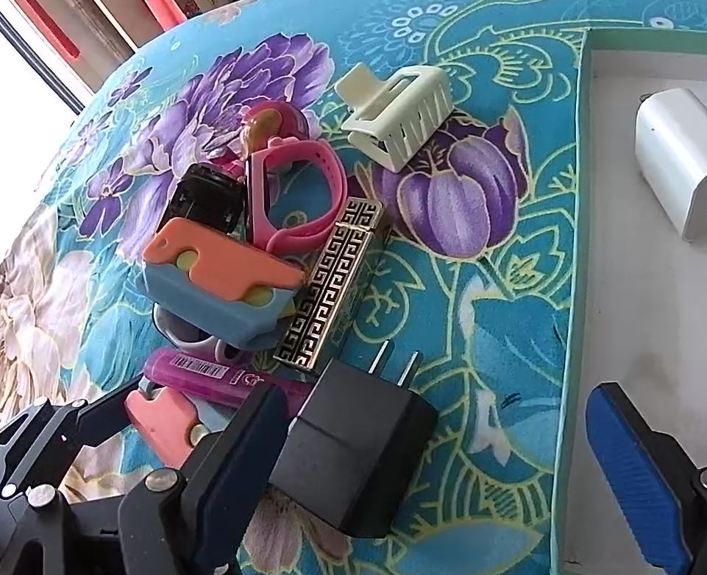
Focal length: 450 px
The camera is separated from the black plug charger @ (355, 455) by 13.4 centimetres.
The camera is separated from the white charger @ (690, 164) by 11.1 centimetres.
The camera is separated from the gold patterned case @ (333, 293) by 18.1 centimetres.
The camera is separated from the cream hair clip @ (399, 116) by 19.5 centimetres.
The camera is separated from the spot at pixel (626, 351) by 13.3 centimetres.
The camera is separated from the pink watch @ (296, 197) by 23.6 centimetres.
